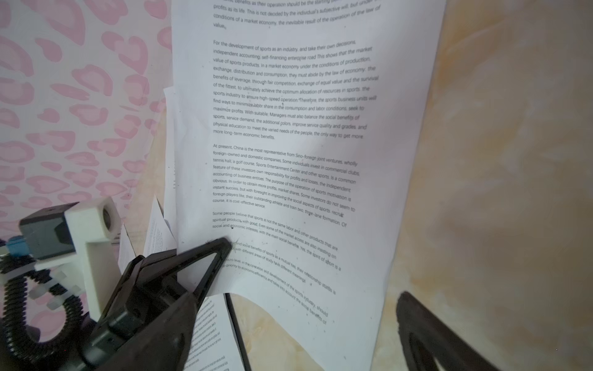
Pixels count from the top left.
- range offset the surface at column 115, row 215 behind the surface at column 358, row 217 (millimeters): 29
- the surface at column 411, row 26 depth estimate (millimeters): 136
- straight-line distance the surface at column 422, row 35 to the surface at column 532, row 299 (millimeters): 145
